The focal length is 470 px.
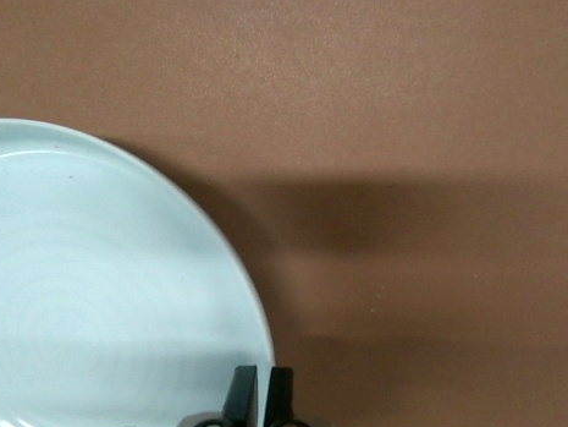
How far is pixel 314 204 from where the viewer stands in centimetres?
18.7

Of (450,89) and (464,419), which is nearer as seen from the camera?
(450,89)

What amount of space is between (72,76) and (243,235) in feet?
0.299

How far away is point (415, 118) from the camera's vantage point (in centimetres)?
17.8

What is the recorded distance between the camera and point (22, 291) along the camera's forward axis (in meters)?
0.202

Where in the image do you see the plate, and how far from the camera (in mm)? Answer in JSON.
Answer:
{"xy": [64, 299], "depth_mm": 199}

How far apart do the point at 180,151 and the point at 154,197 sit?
0.84 inches

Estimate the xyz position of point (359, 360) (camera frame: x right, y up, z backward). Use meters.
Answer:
(0.032, -0.062, -0.197)

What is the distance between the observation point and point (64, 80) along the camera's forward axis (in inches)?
7.41

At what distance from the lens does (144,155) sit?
0.625 feet

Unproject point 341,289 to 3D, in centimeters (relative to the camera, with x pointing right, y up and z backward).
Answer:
(2.3, -3.1, -19.2)

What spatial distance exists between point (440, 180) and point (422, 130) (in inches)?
0.81

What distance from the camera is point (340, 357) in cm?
19.7

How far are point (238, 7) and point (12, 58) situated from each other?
92 millimetres

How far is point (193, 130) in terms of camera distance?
0.612 ft

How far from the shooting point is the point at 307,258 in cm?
19.1
